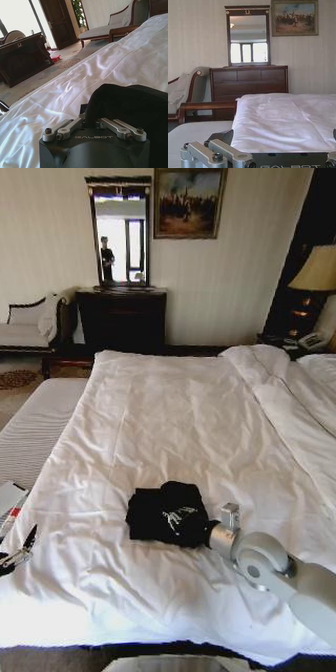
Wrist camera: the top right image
distance camera the spot at pixel 264,47
Give it in feet.
=> Approximately 12.1ft.
What depth would a depth sensor at the camera report for the spot at pixel 292,84? Give it in feet.
=> Approximately 12.3ft.
What's the distance to the spot at pixel 195,37 from the camera position? Give it in feet.
=> Approximately 12.3ft.
Which of the spot at pixel 325,23 and the spot at pixel 229,122 is at the front, depth-wise?
=> The spot at pixel 229,122.
Say the depth of the spot at pixel 284,86. Give it in feet.
=> Approximately 10.8ft.
How distant is the spot at pixel 229,122 from the spot at pixel 195,37? Give it in feet.
=> Approximately 8.1ft.
Estimate the distance between the camera and the spot at pixel 271,88. Give it in feet.
=> Approximately 10.8ft.
how far between the spot at pixel 292,84 and the spot at pixel 271,88
Give it in feet.
=> Approximately 2.1ft.
